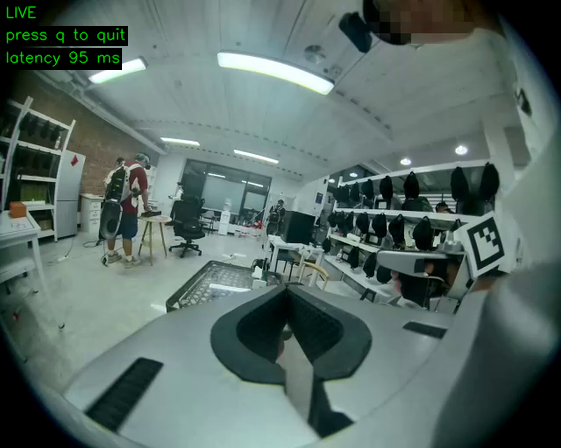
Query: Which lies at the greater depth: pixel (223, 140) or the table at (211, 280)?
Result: Pixel (223, 140).
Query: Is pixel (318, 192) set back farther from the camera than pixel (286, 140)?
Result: Yes.
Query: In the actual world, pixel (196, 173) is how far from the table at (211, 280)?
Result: 5.20 metres.
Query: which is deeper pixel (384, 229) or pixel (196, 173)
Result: Pixel (196, 173).
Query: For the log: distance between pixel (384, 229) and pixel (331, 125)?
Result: 2.02 metres.
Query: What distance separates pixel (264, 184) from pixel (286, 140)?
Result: 2.52 metres.
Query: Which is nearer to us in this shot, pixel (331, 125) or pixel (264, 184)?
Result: Pixel (331, 125).
